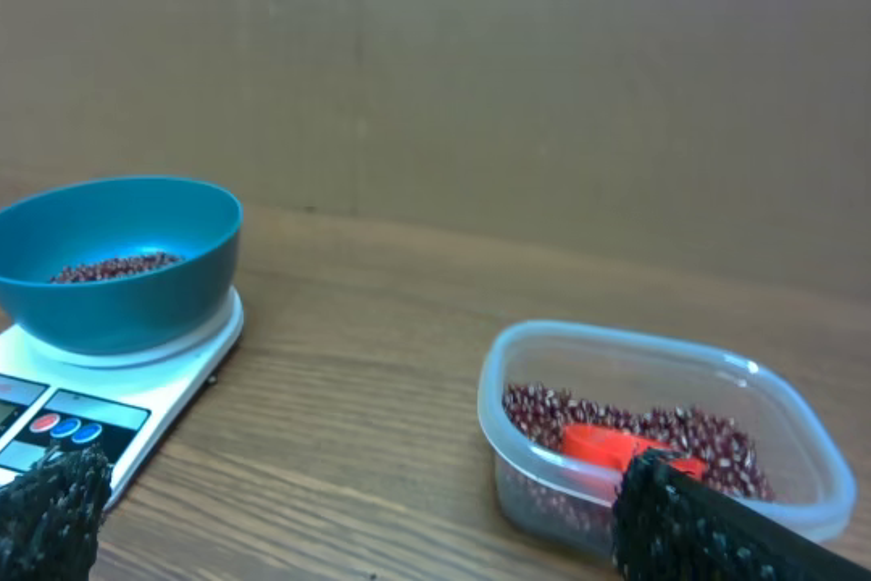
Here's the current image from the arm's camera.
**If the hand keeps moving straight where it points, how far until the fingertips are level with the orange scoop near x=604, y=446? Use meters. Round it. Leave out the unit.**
0.14

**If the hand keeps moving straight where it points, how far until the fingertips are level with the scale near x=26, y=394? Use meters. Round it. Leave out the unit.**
0.19

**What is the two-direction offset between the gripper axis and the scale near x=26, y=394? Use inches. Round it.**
left: 8 / down: 5

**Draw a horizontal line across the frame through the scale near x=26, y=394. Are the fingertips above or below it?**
below

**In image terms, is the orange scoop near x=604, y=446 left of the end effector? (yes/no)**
no

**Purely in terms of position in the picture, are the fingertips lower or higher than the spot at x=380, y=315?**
lower

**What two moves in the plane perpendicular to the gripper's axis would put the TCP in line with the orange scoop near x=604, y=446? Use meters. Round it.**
right: 0.12 / down: 0.11

